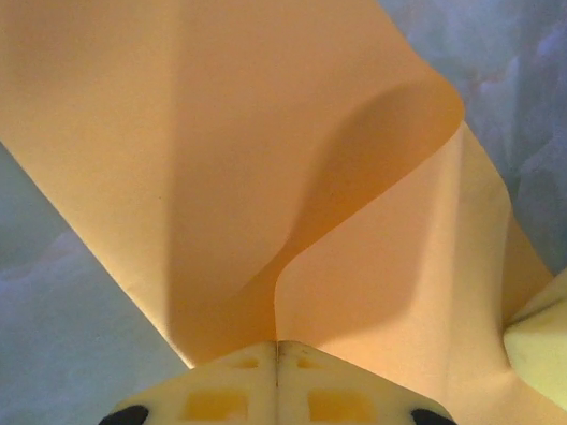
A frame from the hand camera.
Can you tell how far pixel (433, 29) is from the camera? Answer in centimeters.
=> I'd estimate 12.4 cm.
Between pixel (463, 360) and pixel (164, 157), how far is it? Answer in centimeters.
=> It comes to 9.7 cm.
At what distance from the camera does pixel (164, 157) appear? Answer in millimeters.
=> 95 mm.
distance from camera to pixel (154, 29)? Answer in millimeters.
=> Roughly 95 mm from the viewpoint.
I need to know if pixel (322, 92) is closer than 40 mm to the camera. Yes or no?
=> No.
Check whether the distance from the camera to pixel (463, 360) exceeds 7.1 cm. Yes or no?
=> Yes.
